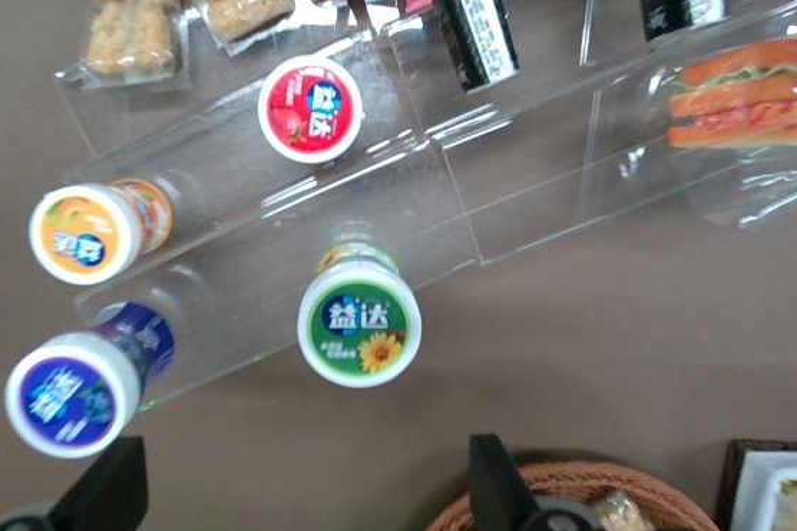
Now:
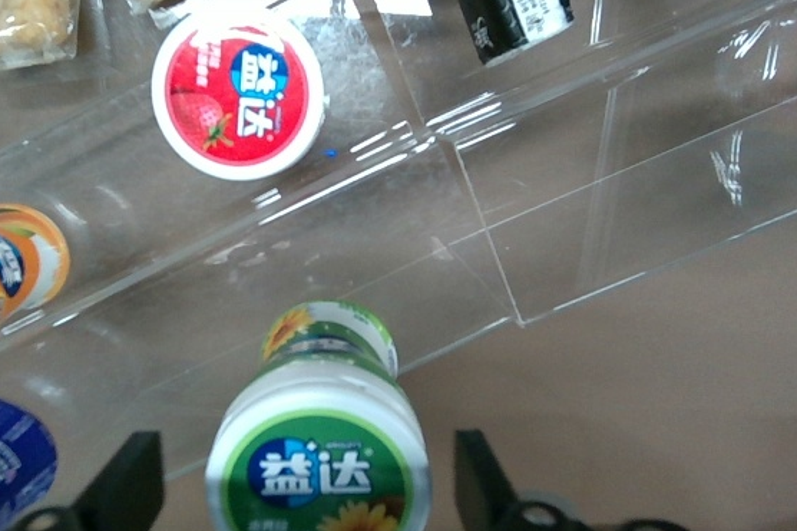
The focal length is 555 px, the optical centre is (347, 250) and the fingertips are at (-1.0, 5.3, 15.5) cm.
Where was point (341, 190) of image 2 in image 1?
[369, 172]
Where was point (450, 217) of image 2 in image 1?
[438, 191]
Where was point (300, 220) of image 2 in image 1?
[342, 191]
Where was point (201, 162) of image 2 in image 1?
[286, 151]
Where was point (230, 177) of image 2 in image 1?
[303, 160]
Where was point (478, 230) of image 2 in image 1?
[455, 201]
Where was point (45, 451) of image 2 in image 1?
[169, 338]
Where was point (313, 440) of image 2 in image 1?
[358, 297]
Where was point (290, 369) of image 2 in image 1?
[343, 264]
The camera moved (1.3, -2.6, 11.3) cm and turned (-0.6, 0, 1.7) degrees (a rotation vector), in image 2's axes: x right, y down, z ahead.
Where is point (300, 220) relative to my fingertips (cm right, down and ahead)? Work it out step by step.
Same point in image 1: (342, 191)
Lens distortion: small
Without the rotation = (342, 191) rotated by (0.6, 0, -1.7) degrees = (340, 185)
Disparity in x = 340 - 300 = 40 px
Pixels from centre = 340 - 347 = -7 px
Depth = (focal length * move right - pixels from centre * move ahead) / disparity = (555 * 1.3 - (-7) * 11.3) / 40 = (721.5 - (-79.1)) / 40 = 800.6 / 40 = 20.0 cm
Right of the camera = (x - centre x) * depth / focal length = (300 - 347) * 20.0 / 555 = -1.7 cm
Down from the camera = (y - centre y) * depth / focal length = (220 - 250) * 20.0 / 555 = -1.1 cm
Offset = (right, down, depth) - fingertips = (-1.7, -1.1, 20.0) - (-1.0, 5.3, 15.5) = (-0.7, -6.4, 4.5) cm
Between the fingers? no
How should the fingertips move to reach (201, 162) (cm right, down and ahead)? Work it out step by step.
Same point in image 1: (286, 151)
Lens distortion: small
Without the rotation = (286, 151) rotated by (0.6, 0, -1.7) degrees = (283, 147)
Disparity in x = 283 - 201 = 82 px
Pixels from centre = 283 - 347 = -64 px
Depth = (focal length * move right - pixels from centre * move ahead) / disparity = (555 * 1.3 - (-64) * 11.3) / 82 = (721.5 - (-723.2)) / 82 = 1444.7 / 82 = 17.6 cm
Right of the camera = (x - centre x) * depth / focal length = (201 - 347) * 17.6 / 555 = -4.6 cm
Down from the camera = (y - centre y) * depth / focal length = (162 - 250) * 17.6 / 555 = -2.8 cm
Offset = (right, down, depth) - fingertips = (-4.6, -2.8, 17.6) - (-1.0, 5.3, 15.5) = (-3.6, -8.1, 2.1) cm
Between the fingers? no
